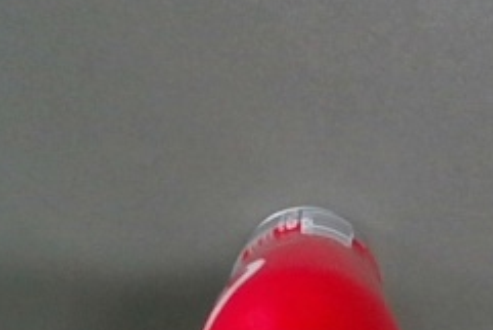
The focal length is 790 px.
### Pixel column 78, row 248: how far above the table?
0.0 in

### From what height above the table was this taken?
11.0 in

